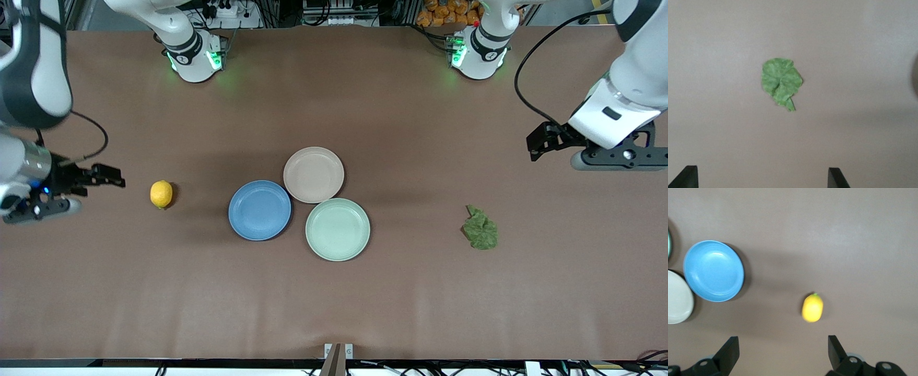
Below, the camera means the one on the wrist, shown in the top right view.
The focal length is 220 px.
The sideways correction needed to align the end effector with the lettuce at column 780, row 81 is two centimetres to the right.
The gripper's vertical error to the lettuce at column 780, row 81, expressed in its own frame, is six centimetres up.
